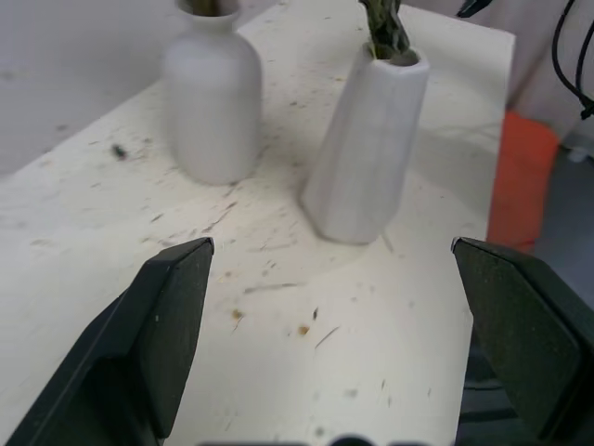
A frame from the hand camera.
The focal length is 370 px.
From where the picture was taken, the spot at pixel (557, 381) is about 6.4 centimeters away.
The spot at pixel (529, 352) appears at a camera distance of 7.1 centimeters.
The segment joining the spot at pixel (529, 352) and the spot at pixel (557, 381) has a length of 0.8 centimeters.
